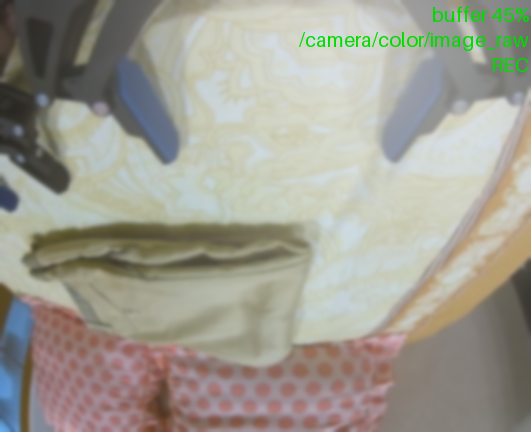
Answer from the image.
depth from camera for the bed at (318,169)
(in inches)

5.2

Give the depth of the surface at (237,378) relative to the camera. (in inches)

14.3

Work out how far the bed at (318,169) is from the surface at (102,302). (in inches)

11.5

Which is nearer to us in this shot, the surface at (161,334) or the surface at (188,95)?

surface at (188,95)

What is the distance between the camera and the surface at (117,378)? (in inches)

14.2

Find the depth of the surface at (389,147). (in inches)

4.1

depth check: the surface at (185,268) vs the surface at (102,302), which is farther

surface at (102,302)

